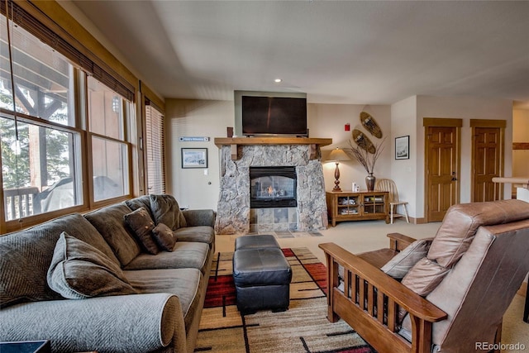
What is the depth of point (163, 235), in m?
2.12
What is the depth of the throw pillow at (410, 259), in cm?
130.5
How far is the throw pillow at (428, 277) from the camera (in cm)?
112.0
